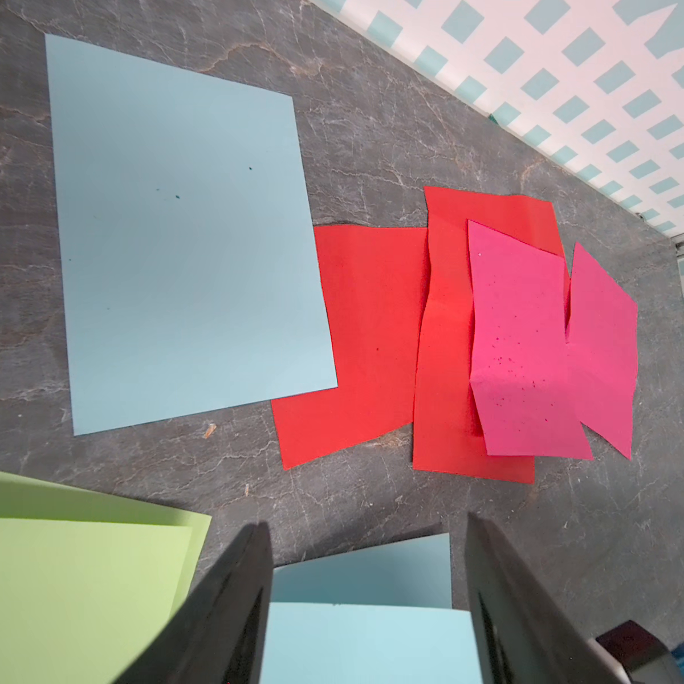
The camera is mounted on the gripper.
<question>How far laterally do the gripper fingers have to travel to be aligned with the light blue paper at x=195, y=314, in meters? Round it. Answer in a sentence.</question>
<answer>The arm's lateral step to align the jaws with the light blue paper at x=195, y=314 is 0.10 meters left.</answer>
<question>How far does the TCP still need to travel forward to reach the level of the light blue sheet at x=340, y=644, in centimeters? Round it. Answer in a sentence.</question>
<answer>The approach depth from the fingertips to the light blue sheet at x=340, y=644 is about 6 centimeters.</answer>
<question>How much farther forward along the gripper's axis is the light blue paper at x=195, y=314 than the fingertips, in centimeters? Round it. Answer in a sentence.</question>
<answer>Measured along the approach axis, the fingertips are short of the light blue paper at x=195, y=314 by 15 centimeters.</answer>
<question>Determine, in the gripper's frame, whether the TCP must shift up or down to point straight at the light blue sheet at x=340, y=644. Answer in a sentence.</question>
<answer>To aim directly at the light blue sheet at x=340, y=644, the end effector must shift, in its own frame, down.</answer>
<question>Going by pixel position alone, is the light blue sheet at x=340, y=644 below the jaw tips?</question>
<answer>Yes.</answer>
